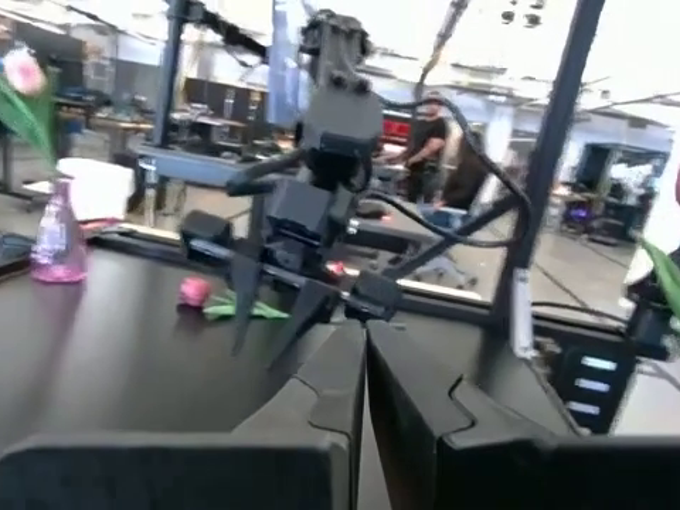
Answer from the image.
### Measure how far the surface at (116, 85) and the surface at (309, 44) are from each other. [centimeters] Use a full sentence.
The distance from the surface at (116, 85) to the surface at (309, 44) is 476.6 cm.

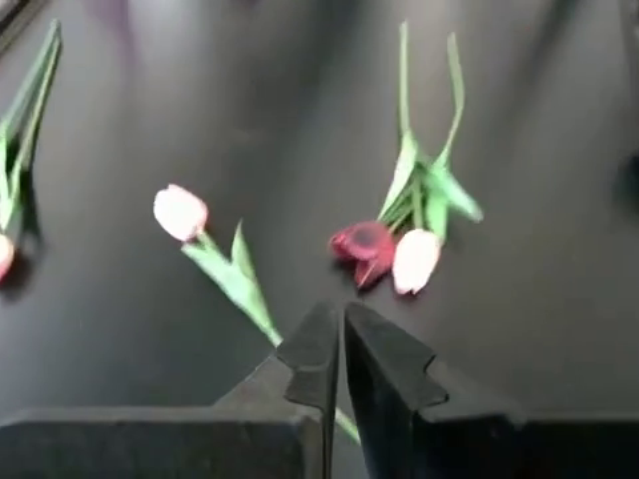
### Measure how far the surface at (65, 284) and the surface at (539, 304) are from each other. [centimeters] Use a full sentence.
The distance from the surface at (65, 284) to the surface at (539, 304) is 38.4 cm.

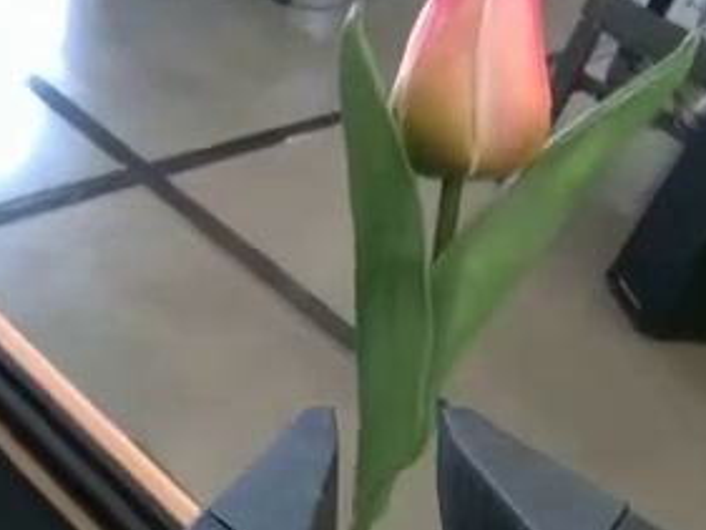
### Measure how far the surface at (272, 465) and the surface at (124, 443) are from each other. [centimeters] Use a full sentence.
The distance from the surface at (272, 465) to the surface at (124, 443) is 31.3 cm.

